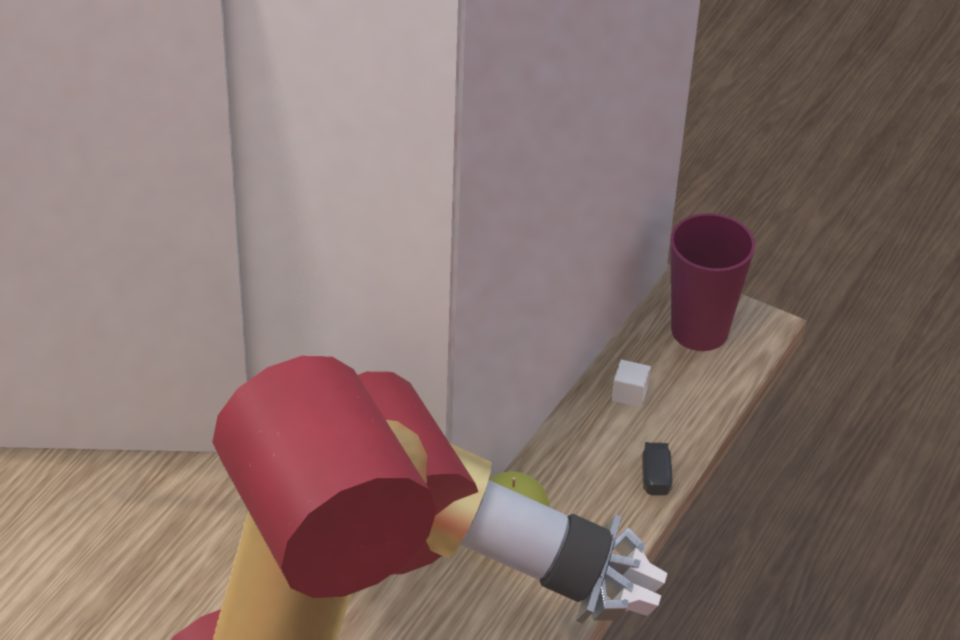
**What's the distance to the plug at (657, 468) from the camera position, in cm? Tell me briefly.**
It's about 187 centimeters away.

**I'd like to know the distance between point (764, 235) and the cup at (707, 277). Report lengths in cm. Tell me briefly.**
I get 160 centimeters.

**The plug at (657, 468) to the block at (631, 383), how far, in cm? Tell me briefly.**
It comes to 10 centimeters.

**Find the depth of the cup at (707, 277). Report lengths in cm. Tell me briefly.**
192 centimeters from the camera.

**how far past the block at (631, 383) is point (764, 235), depth-wise
Report lengths in cm. Tell me briefly.**
156 centimeters.

**Estimate the camera's range to point (354, 599). Report lengths in cm. Tell me briefly.**
The depth is 178 centimeters.

**Estimate how far from the lens point (504, 122) is. Report lengths in cm. Tell me briefly.**
It's about 157 centimeters away.

**Does point (45, 240) appear closer to the camera than point (758, 293) in this picture?**
Yes

